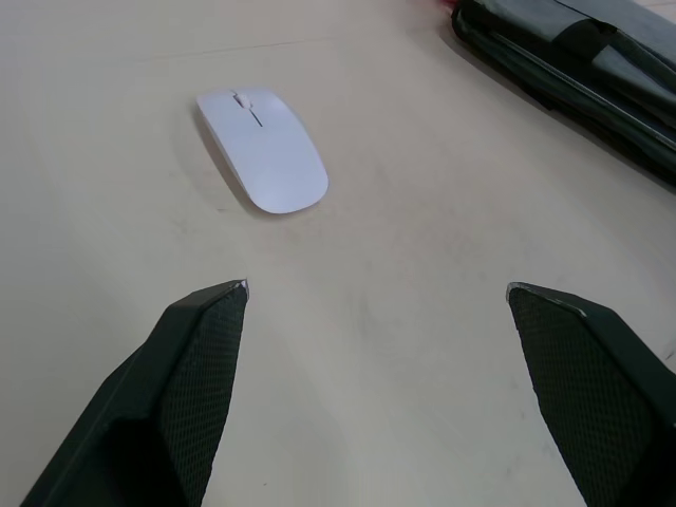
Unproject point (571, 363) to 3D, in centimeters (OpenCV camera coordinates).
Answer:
(4.2, 2.0, 7.5)

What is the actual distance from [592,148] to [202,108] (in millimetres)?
324

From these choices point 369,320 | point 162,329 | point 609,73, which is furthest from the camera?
point 609,73

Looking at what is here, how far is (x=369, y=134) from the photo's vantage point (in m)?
0.309

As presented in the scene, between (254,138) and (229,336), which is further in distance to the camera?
(254,138)

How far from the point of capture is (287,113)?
28.8 cm

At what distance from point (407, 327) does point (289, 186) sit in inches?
4.28

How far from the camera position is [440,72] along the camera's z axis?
15.09 inches

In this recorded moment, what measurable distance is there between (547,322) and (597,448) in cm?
2.4

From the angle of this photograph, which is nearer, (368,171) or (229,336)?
(229,336)

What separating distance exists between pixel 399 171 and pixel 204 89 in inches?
5.98

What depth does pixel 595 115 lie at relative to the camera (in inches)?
14.81

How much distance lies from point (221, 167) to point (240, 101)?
59mm

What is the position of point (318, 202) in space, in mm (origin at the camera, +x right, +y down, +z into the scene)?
(-13, -31, 259)

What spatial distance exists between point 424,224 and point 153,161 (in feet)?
0.561

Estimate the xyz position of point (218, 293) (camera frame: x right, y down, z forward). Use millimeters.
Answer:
(-25, 8, 86)

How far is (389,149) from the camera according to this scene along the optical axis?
11.93 inches

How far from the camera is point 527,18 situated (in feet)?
1.245

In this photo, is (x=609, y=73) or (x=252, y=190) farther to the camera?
(x=609, y=73)

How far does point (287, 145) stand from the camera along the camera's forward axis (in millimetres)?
272

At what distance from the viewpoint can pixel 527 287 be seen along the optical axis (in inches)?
3.67

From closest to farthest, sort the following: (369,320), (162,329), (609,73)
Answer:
1. (162,329)
2. (369,320)
3. (609,73)

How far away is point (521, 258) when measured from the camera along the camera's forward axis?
26.7 cm
